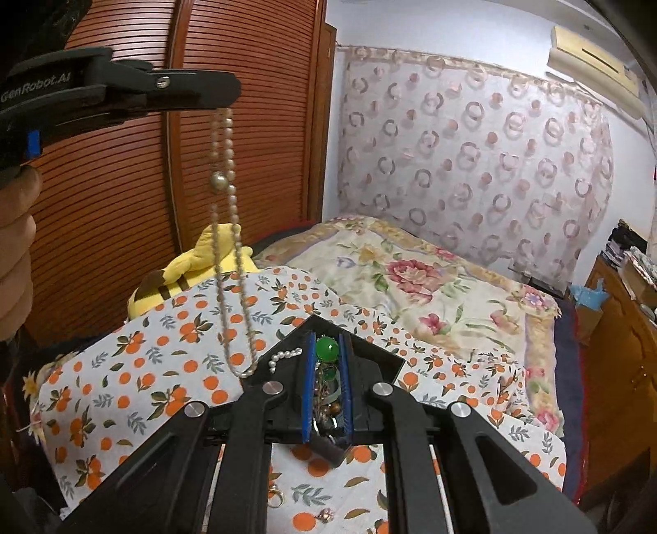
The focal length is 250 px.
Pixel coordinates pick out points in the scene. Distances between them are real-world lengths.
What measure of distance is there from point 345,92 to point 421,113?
2.271 feet

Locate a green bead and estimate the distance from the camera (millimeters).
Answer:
(327,348), 115 millimeters

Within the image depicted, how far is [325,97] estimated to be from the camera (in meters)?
1.684

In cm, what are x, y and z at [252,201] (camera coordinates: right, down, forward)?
(-32.2, -32.6, 102.4)

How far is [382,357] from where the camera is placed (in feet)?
0.893

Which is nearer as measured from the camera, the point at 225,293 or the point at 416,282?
the point at 225,293

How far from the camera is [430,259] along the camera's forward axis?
3.892ft

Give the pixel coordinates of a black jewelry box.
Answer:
(382, 362)

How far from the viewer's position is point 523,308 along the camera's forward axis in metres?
0.886

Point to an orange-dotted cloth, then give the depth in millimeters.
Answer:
[136,370], 264 millimeters

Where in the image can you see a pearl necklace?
(237, 248)

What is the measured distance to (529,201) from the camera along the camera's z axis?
1343 mm

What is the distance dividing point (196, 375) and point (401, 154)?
2.027 m

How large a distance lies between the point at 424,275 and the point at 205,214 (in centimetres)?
93.8

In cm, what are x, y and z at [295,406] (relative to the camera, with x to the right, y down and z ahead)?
(-1.0, 4.3, 7.5)

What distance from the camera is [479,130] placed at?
1.356 meters

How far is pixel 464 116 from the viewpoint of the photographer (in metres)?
1.373

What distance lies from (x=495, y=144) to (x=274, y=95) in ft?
4.994

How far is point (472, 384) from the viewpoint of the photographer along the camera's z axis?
1.652 feet

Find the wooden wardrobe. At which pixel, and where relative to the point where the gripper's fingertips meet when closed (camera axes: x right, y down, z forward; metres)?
[123, 185], offset (-0.635, -0.323, 0.431)

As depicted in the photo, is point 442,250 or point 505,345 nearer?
point 505,345

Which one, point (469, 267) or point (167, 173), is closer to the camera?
point (167, 173)
